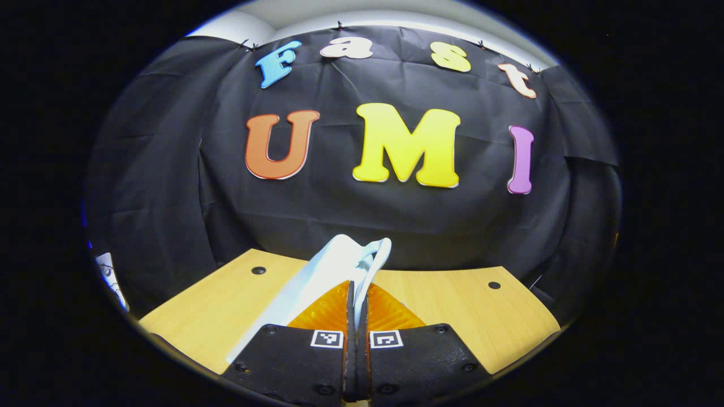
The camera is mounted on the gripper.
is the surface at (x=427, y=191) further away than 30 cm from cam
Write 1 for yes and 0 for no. 1
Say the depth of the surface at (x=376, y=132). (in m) Roughly 0.515 m.
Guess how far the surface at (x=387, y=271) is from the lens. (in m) About 0.586 m.
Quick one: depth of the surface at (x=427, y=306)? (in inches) I'd say 15.8 in.
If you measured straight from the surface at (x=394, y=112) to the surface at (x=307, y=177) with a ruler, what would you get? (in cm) 37.4 cm
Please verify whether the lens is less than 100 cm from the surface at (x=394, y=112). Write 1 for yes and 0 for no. 1
